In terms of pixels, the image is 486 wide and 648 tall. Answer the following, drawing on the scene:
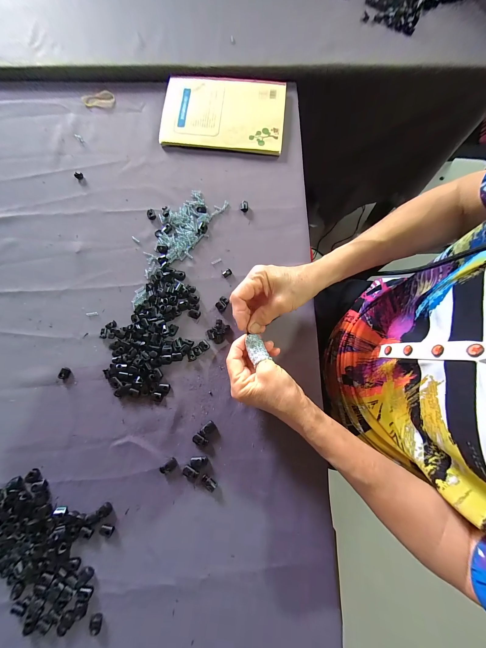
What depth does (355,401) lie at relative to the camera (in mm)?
308

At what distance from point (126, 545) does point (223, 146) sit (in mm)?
591

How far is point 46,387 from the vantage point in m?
0.314

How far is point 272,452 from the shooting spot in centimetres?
29.7

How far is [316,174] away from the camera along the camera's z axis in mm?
642

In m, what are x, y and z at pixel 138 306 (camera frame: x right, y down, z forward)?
(-0.154, -0.026, 0.333)

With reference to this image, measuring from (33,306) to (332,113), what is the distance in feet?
2.214

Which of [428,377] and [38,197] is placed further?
[38,197]

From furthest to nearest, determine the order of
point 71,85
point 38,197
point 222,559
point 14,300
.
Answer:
point 71,85, point 38,197, point 14,300, point 222,559

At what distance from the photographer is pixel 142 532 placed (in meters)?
0.280

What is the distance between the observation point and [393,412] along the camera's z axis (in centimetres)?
27.8

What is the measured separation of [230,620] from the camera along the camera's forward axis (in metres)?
0.260

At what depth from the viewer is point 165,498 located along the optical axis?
0.944 feet

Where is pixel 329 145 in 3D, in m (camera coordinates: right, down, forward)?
(0.216, -0.442, 0.562)

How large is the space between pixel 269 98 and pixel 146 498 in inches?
25.74

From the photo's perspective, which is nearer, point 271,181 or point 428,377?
point 428,377

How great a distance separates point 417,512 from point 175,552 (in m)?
0.274

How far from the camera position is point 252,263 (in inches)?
13.78

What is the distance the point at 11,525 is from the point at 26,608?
0.091 m

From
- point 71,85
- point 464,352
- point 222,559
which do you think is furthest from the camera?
point 71,85

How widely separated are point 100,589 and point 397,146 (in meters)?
0.985

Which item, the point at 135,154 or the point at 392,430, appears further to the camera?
the point at 135,154

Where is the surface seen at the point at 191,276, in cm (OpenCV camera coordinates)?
(-7.8, -7.2, 34.4)
